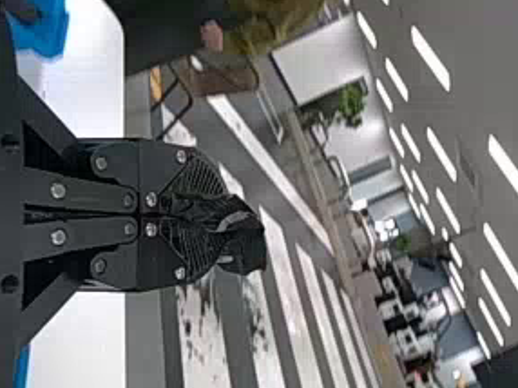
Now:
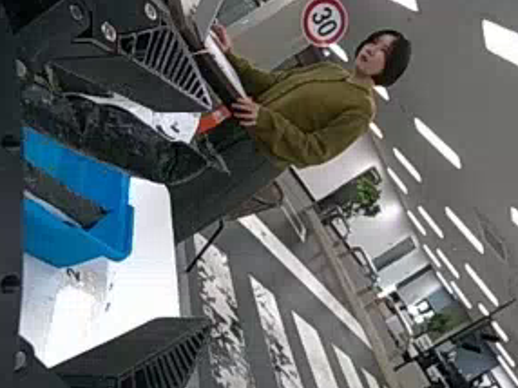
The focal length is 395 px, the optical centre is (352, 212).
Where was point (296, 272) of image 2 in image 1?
[268, 172]
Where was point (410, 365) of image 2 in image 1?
[367, 274]
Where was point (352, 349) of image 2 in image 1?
[315, 252]
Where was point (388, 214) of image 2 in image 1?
[369, 129]
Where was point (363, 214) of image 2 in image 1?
[344, 125]
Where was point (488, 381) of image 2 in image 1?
[436, 298]
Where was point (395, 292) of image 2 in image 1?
[365, 209]
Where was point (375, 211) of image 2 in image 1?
[357, 123]
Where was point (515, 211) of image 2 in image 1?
[494, 142]
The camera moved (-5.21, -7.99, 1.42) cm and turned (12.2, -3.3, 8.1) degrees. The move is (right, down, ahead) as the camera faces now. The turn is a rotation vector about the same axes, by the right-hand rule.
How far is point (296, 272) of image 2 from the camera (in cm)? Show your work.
Same point in image 1: (268, 172)
Lens distortion: small
Without the rotation = (268, 172) rotated by (-12.2, 3.3, -8.1) degrees = (292, 267)
Parallax in y = 267 - 272 = -5 px, too small to triangulate
Depth by eye: about 506.6 cm
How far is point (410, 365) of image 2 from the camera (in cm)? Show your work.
Same point in image 1: (367, 274)
Lens distortion: small
Without the rotation = (367, 274) rotated by (-12.2, 3.3, -8.1) degrees = (407, 360)
Parallax in y = 360 - 365 = -5 px, too small to triangulate
Depth by eye: about 670.7 cm
